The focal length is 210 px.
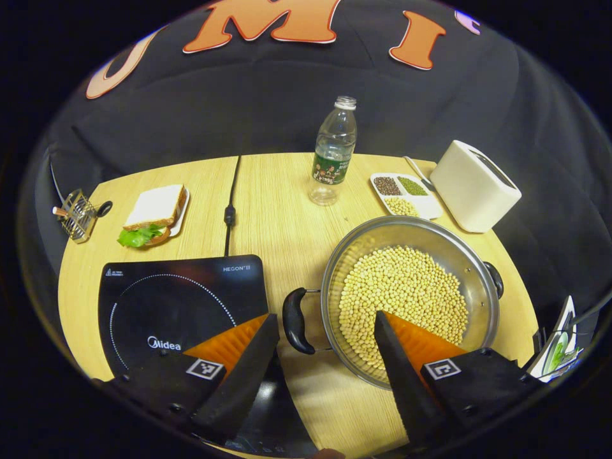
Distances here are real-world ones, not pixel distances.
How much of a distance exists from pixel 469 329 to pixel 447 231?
0.180m

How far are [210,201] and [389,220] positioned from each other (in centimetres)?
30.1

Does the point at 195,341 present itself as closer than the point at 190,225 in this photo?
Yes

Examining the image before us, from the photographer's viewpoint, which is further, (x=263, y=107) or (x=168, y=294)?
(x=263, y=107)

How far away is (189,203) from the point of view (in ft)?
1.084

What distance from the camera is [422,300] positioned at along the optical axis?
23.1cm

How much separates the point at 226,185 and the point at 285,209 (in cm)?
13.7

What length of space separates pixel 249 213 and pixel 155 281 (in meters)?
0.194

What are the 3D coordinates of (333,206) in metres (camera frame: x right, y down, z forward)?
(0.049, -0.047, 0.355)

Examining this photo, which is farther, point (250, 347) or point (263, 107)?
point (263, 107)

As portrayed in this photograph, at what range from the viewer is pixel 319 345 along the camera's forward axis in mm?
205

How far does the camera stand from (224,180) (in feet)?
1.237

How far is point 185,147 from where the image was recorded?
39.9 cm

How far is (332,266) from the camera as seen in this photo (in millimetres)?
203

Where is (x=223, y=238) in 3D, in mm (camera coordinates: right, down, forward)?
(-126, 15, 290)

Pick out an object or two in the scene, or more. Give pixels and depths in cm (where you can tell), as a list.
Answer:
- smooth white toaster (474, 184): 29.7 cm
- sandwich (152, 206): 27.0 cm
- wooden table (273, 197): 35.7 cm
- clear plastic bottle (334, 153)
- induction cooktop (171, 300): 18.2 cm
- pot (477, 280): 21.2 cm

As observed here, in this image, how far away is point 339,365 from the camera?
0.186 metres

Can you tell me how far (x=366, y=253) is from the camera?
10.42 inches
